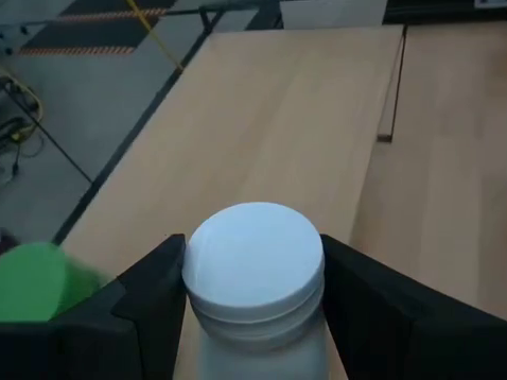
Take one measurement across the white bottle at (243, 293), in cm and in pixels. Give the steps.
Real size ≈ 3.2 cm
Edges: (189, 296), (322, 289)
Size in the image = √((322 − 189)² + (296 − 289)²) = 133 px
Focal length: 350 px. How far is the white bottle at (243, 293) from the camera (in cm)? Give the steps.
Distance from the camera = focal length × real size / size in the image = 350 × 3.2 / 133 = 8.4 cm
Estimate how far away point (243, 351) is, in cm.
8.4
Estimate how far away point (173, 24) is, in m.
2.632
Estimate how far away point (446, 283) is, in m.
0.296
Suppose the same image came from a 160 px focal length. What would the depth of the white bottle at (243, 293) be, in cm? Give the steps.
Distance from the camera = focal length × real size / size in the image = 160 × 3.2 / 133 = 3.8 cm
